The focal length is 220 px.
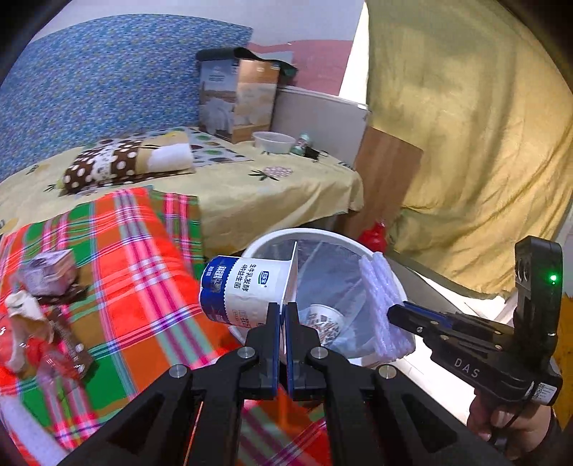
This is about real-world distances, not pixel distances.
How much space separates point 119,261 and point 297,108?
1.252 metres

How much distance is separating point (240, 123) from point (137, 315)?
1.159m

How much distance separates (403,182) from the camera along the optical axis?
2.870 ft

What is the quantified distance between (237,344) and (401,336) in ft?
0.512

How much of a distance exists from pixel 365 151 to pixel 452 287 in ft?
2.758

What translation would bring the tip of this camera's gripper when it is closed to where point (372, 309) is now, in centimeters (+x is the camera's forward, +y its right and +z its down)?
(6.1, 8.3, 2.0)

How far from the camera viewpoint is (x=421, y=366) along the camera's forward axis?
67.1 cm

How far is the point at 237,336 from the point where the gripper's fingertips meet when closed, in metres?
0.103

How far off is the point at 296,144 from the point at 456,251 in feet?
3.274

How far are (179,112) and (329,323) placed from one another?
145.4 centimetres

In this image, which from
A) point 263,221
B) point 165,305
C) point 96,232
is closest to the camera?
point 165,305

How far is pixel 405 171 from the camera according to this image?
84.7cm

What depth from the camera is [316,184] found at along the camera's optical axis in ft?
2.669

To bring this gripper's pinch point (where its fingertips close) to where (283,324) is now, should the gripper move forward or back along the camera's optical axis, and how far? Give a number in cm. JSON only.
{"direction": "back", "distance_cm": 2.0}

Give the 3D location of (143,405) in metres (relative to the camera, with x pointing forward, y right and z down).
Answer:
(0.045, -0.043, 0.047)

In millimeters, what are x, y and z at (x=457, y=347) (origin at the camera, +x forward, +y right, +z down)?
(93, 104, 58)

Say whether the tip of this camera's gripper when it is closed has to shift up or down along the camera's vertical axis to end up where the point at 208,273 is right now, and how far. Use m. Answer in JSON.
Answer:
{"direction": "up", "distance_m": 0.021}

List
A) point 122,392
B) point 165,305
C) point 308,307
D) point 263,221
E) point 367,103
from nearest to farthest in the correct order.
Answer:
point 122,392, point 165,305, point 308,307, point 263,221, point 367,103

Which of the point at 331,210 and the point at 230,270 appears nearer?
the point at 230,270

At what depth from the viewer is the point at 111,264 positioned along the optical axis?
0.696 ft

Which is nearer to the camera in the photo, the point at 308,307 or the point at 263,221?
the point at 308,307

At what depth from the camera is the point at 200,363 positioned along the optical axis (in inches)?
6.62

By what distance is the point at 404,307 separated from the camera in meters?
0.173

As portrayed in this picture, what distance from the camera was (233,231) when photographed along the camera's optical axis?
639 mm

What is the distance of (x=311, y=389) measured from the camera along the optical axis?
0.065 metres

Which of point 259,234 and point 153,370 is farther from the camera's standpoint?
point 259,234

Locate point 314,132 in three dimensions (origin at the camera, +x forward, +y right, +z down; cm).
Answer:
(110.2, 16.7, -66.5)
